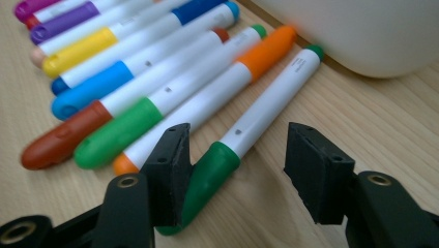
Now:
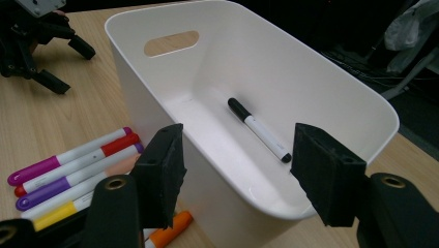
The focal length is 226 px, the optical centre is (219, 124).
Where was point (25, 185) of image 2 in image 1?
[37, 14]
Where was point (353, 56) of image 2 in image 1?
out of view
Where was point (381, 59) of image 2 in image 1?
out of view
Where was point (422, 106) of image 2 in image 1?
out of view
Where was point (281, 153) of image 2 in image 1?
out of view
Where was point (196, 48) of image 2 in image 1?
out of view
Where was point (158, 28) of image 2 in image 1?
out of view
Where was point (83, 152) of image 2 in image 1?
out of view
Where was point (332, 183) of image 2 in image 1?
on the gripper
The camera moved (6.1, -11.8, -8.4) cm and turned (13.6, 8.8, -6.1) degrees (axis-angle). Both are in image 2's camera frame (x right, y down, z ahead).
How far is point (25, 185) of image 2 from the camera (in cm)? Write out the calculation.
In image 1: (37, 14)
Lens distortion: small
With the camera's turn undone = (37, 14) rotated by (-13.6, -8.8, 6.1) degrees = (5, 44)
Parallax in y = 44 − 185 = -141 px
Pixels from centre = 44 − 124 = -80 px
Depth = (focal length × move down − pixels from centre × move ahead) / parallax = (226 × (-11.8) − (-80) × (-8.4)) / (-141) = (-2666.8 − 672) / (-141) = -3338.8 / (-141) = 23.7 cm
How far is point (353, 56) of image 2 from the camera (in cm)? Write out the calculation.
In image 1: out of view, so can't triangulate
Estimated depth ≈ 200.7 cm
